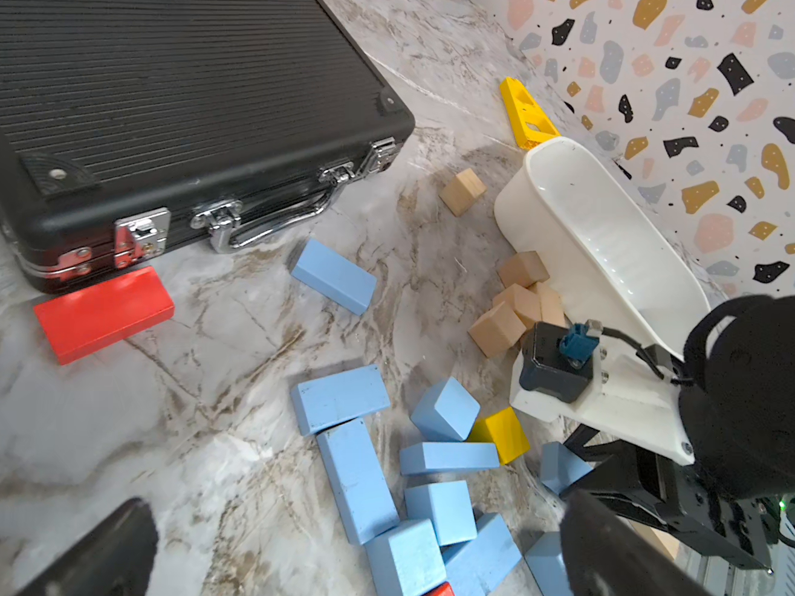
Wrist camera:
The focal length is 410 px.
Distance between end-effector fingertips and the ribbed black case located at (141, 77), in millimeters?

About 255 mm.

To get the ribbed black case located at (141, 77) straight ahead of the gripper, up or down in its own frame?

Up.

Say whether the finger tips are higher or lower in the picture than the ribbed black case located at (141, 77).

Lower.

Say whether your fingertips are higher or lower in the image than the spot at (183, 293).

Lower.

